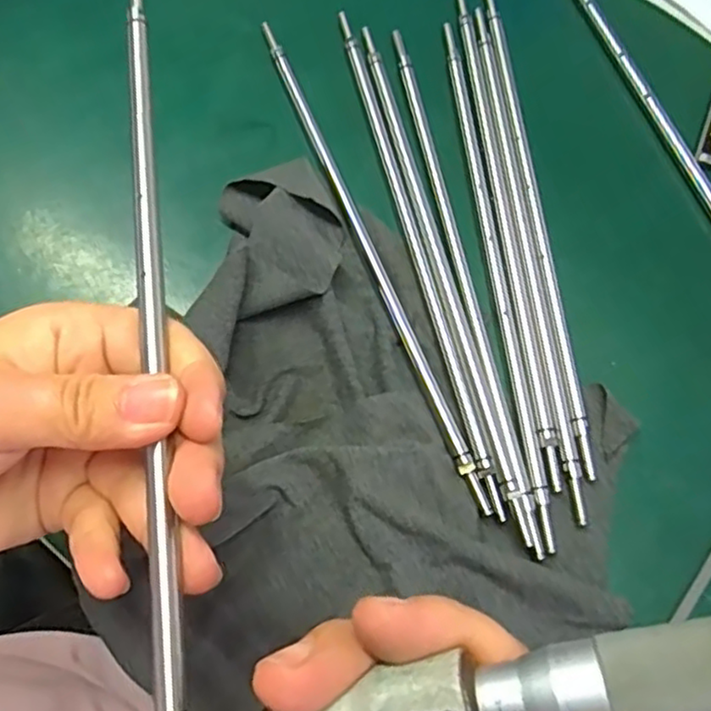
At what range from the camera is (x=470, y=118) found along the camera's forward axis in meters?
0.350

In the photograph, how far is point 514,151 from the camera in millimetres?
343

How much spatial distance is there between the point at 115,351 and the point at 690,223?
28.6 cm

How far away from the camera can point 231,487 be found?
0.278 metres

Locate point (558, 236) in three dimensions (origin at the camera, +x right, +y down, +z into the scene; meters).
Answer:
(0.101, -0.059, 0.334)

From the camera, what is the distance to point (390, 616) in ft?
0.458

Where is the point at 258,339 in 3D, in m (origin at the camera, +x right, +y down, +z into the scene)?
(-0.045, -0.007, 0.310)

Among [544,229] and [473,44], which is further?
[473,44]

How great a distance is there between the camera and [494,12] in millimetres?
373

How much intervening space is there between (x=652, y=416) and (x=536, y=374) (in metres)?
0.056

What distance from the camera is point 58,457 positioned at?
0.205m

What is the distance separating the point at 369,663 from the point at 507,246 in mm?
228

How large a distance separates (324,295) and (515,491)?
0.119m

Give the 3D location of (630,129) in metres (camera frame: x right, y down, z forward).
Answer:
(0.143, -0.118, 0.349)

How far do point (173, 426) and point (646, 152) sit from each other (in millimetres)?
288

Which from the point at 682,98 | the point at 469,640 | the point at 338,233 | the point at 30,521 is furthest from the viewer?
the point at 682,98

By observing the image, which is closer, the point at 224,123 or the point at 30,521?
the point at 30,521

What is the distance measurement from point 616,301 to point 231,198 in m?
0.194

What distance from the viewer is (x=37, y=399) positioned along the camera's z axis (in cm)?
17.4

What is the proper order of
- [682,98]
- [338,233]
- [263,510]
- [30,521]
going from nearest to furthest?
[30,521], [263,510], [338,233], [682,98]

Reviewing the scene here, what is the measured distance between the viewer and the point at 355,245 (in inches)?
12.83

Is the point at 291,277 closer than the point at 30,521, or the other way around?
the point at 30,521

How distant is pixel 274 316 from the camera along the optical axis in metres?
0.314
